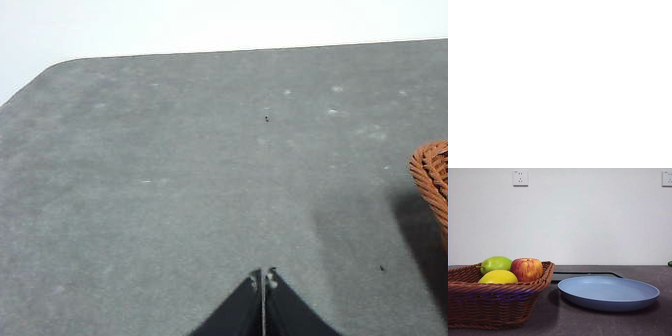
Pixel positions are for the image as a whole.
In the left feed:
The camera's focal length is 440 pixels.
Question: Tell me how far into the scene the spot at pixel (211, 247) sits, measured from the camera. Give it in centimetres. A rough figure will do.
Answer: 33

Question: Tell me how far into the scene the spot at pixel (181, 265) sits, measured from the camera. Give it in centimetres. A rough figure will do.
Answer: 31

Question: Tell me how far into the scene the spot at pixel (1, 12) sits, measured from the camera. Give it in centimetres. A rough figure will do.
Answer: 73

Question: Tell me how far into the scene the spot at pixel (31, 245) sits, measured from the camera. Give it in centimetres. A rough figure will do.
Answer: 35

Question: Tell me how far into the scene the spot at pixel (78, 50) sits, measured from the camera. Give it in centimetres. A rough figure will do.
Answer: 76

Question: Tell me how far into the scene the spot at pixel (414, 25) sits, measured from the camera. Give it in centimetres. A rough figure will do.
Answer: 73

